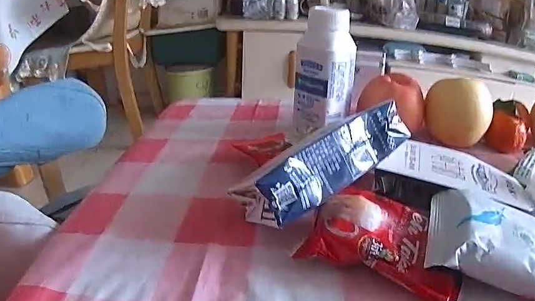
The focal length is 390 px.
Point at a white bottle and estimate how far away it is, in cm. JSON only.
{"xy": [324, 55], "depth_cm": 34.1}
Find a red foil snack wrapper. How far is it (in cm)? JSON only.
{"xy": [363, 227], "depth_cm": 23.2}
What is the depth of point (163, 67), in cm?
151.0
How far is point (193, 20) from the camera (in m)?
1.397
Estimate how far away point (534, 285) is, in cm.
19.3
